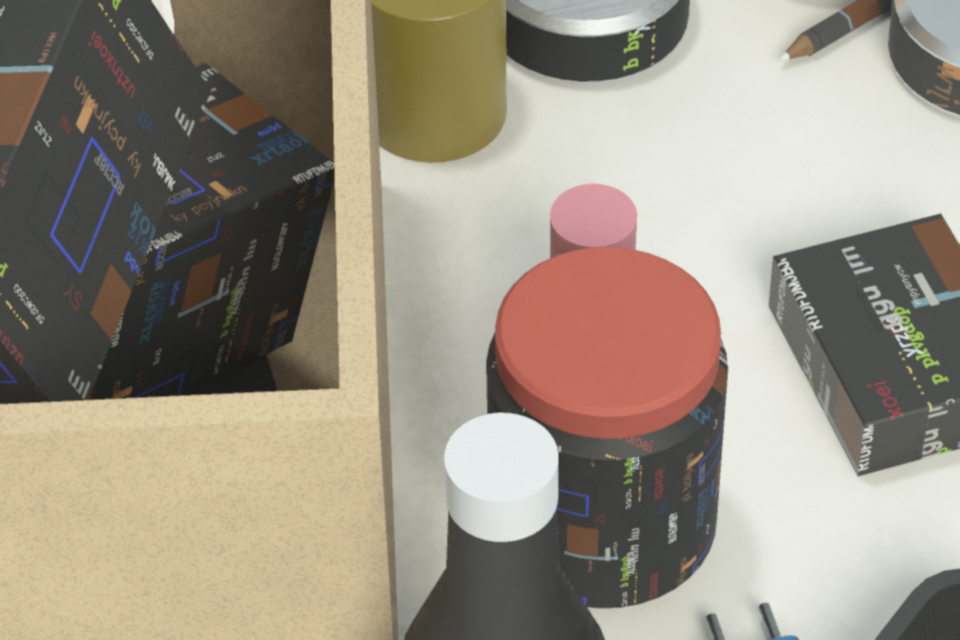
### Which has the larger distance to the camera, point column 120, row 69 or the box at column 878, row 337? Return JSON.
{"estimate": "box at column 878, row 337"}

### Give me the range from the camera to the jar at column 619, row 413. In cm, please. Return JSON.
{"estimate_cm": 94.3}

### Distance of point column 314, row 273 from the lens in cm? Return JSON.
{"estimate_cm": 112.6}

### what depth is point column 683, row 265 at
In cm, please. Return JSON.
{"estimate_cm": 113.0}

### Please tell me the depth of point column 923, row 374 as seen from the camera. In cm, please. Return JSON.
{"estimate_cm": 105.3}

### What's the front-to-back distance from point column 205, row 451 to point column 717, row 324, relative to the camera in cm? Return JSON.
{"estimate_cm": 16.2}

### In the actual world, the box at column 878, row 337 is how far from the jar at column 619, row 413 in cm? Return JSON.
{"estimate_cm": 15.9}

